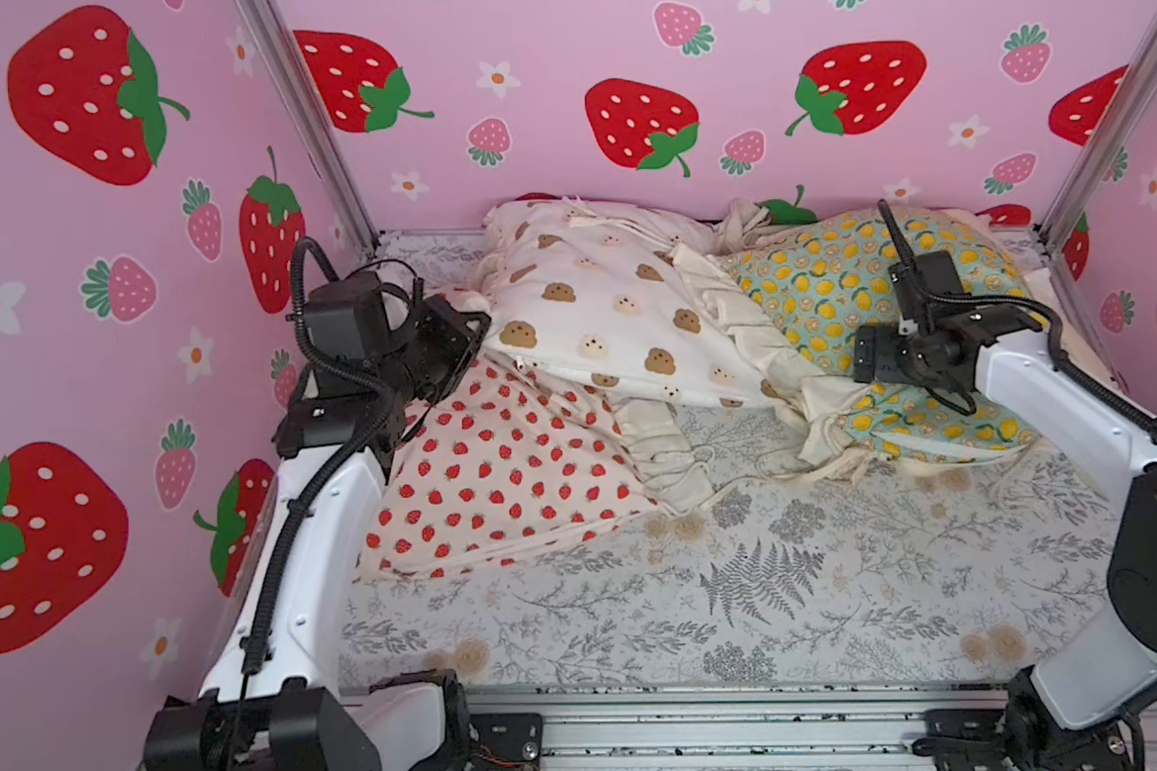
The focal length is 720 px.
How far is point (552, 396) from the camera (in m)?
0.95
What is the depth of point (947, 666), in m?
0.81
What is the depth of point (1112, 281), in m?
1.09
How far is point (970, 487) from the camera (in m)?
0.95
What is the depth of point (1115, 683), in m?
0.57
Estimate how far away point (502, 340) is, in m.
0.79
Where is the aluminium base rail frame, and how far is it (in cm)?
(860, 750), 76.9 cm
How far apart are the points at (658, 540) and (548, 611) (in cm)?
15.4
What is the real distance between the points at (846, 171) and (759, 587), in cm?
67.7
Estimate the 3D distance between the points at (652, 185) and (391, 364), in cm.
65.3
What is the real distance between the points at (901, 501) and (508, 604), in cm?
51.0
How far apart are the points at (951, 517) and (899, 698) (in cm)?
22.6
